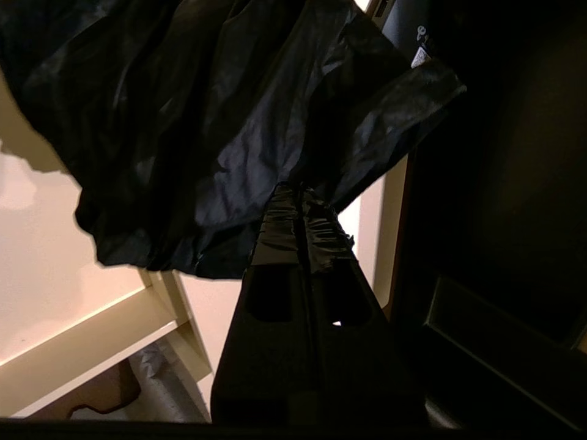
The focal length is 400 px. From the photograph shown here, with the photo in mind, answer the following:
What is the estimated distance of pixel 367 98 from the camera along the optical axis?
0.640ft

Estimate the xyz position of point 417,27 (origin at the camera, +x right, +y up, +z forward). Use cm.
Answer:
(10.2, 16.0, 33.8)

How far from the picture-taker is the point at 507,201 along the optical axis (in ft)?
1.62

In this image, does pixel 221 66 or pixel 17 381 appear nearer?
pixel 221 66

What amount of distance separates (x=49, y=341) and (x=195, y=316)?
0.19m

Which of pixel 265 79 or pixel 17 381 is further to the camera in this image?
pixel 17 381

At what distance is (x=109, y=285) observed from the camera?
0.41 metres

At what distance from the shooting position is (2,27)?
143mm

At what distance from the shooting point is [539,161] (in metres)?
0.45

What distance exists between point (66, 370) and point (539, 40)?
1.821ft

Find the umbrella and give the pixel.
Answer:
(208,123)

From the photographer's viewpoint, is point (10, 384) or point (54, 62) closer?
point (54, 62)

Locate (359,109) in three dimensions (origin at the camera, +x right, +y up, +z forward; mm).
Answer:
(31, 53, 192)

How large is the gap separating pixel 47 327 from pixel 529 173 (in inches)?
21.36

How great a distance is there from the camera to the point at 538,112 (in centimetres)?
42.2

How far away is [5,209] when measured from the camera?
0.31m

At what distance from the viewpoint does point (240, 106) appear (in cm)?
17.5

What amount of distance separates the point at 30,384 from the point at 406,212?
0.51 metres
